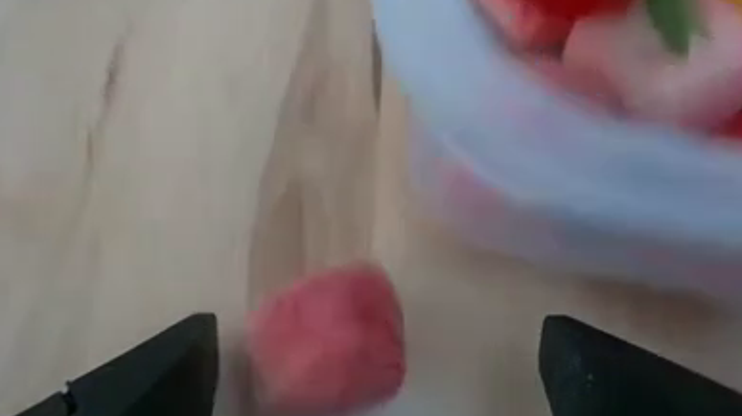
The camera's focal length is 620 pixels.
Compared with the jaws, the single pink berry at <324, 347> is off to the left.
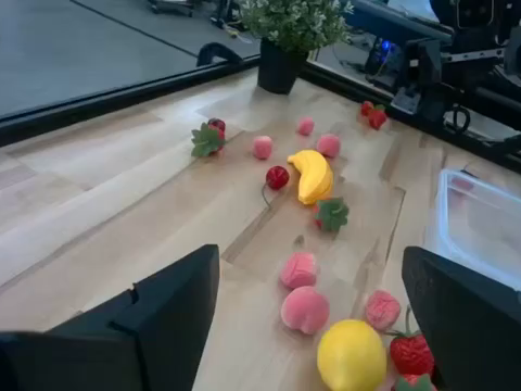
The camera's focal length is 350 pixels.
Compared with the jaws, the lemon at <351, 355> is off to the right.
